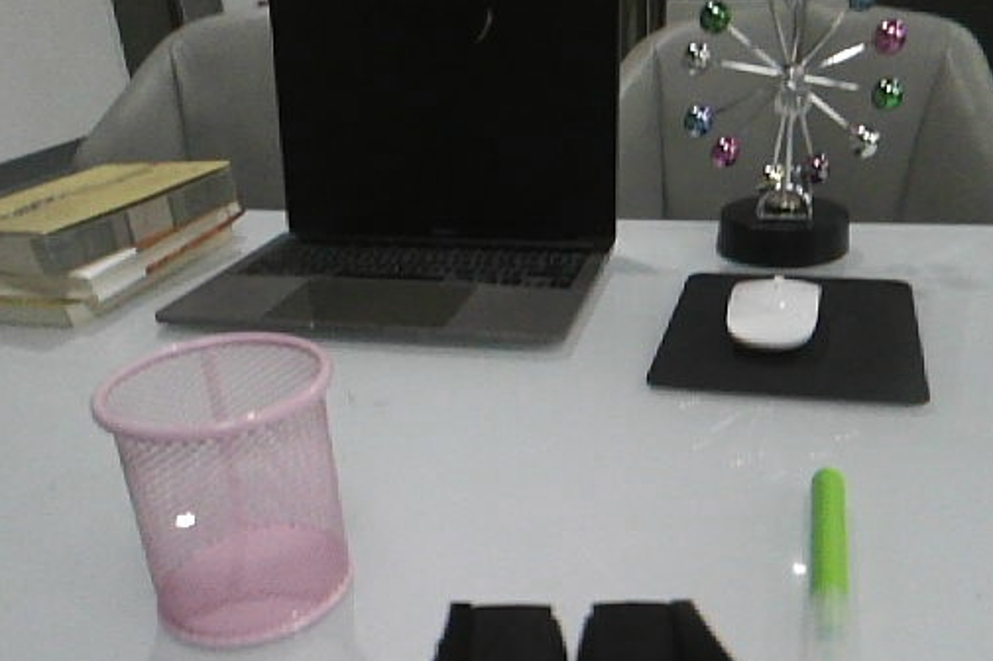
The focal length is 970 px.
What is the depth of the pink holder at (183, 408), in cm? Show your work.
Real span ~ 13.0 cm
Opposite edges: (196, 341), (292, 632)
Apparent span = sqrt((292 - 196)**2 + (632 - 341)**2) = 306 px
Distance from the camera = focal length * real span / apparent span = 970 * 13.0 / 306 = 41.2 cm
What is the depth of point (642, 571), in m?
0.424
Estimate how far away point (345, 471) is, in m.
0.512
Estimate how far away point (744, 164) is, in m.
1.035
